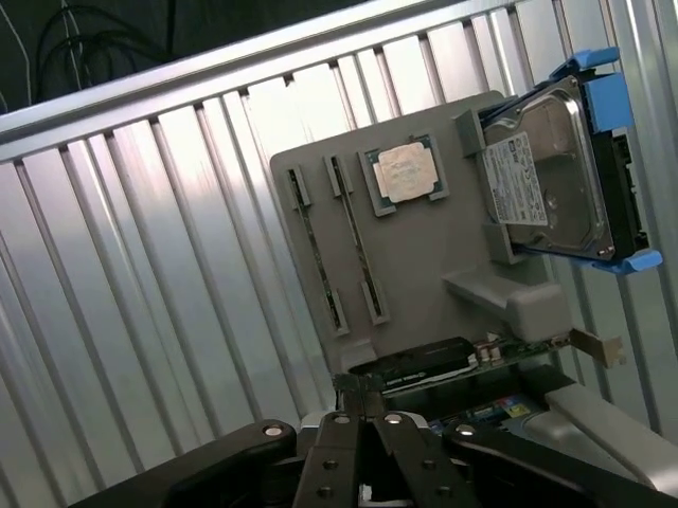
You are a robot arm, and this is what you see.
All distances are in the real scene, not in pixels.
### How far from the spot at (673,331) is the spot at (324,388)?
335 mm

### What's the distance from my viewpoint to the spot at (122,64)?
1133 mm

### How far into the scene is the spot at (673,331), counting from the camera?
393 mm

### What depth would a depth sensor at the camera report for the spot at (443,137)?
354 mm

